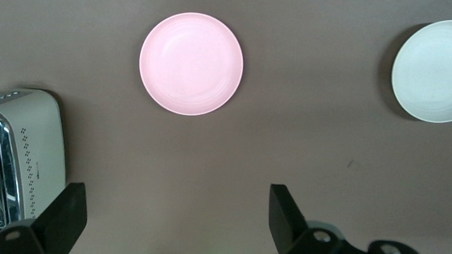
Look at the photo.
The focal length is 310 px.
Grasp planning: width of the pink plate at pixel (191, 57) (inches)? Approx. 7.7 inches.
